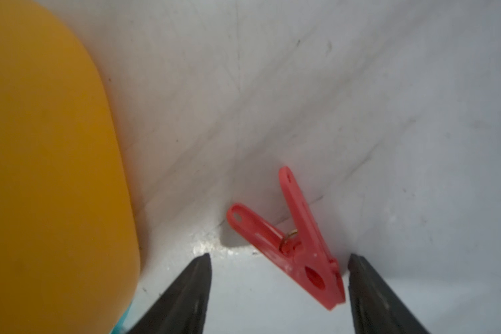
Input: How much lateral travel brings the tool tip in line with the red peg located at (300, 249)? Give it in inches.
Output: Right by 0.3 in
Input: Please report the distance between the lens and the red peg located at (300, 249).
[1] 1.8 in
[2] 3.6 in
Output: 2
